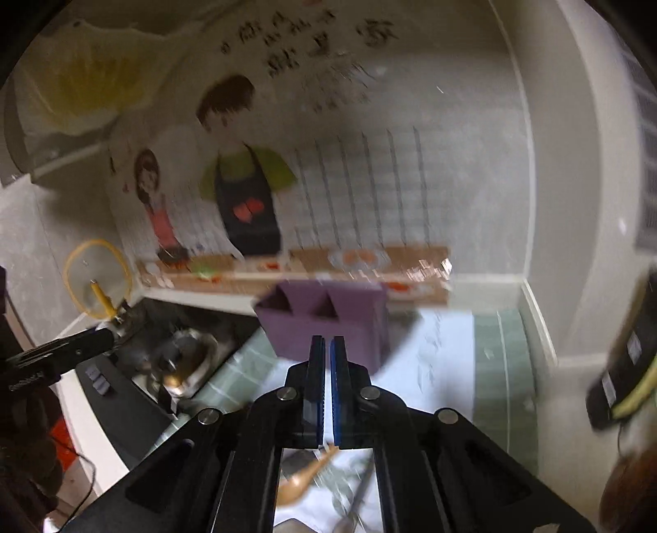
is the camera less than 0.4 m away from the wooden spoon at <304, 476>
Options: Yes | No
=> Yes
distance the wooden spoon at <304, 476> and the spot at pixel <311, 135>
Options: 2.213 m | 0.488 m | 0.808 m | 1.337 m
=> 0.488 m
Does the camera see the spot at pixel <124, 384> at a greater distance than the spot at pixel <157, 288>?
Options: No | Yes
=> No
how far is it the spot at pixel <110, 271> to the spot at pixel <124, 384>
Options: 0.712 m | 0.225 m | 0.330 m | 0.485 m
=> 0.712 m
Estimate the camera's range to the spot at pixel <311, 135>.
Options: 1.116 m | 0.377 m | 0.649 m
=> 0.377 m
